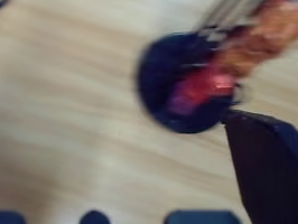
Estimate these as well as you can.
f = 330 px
Question: What's the range from the camera to the capsule stand @ <202, 78>? Answer in centimeters.
Answer: 27.3

Question: Estimate the distance between the camera and the point at <25, 18>. Answer in centimeters.
Answer: 33.3

Question: The point at <27, 197> is less than 20 cm from camera, true? Yes or no?
Answer: No

Question: Find the distance between the point at <16, 145> and the camera. Answer in centimeters.
Answer: 29.7

Question: how far between the point at <248, 169> and the capsule stand @ <202, 78>
Answer in centimeters.
Answer: 17.0

Question: The point at <248, 169> vs the point at <158, 90>: is the first one farther from the camera? Yes or no?
Answer: No

Question: So how far away from us is the point at <269, 84> in this picture? Answer in centimeters.
Answer: 39.5

